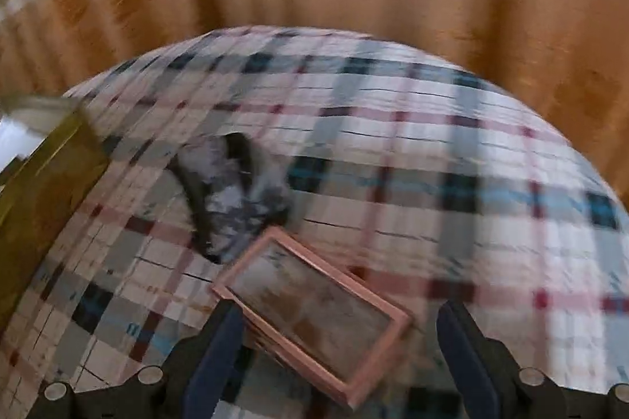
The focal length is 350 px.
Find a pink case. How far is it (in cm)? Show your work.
Position in the image: (317, 323)
Edge pixels: (280, 360), (342, 270)
Size in the image = sqrt((342 - 280)**2 + (360 - 270)**2) = 109 px
True size ~ 4.1 cm
Distance = focal length * true size / size in the image = 350 * 4.1 / 109 = 13.2 cm
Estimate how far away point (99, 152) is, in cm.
19.8
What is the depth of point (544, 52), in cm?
28.4
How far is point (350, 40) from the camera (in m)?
0.274
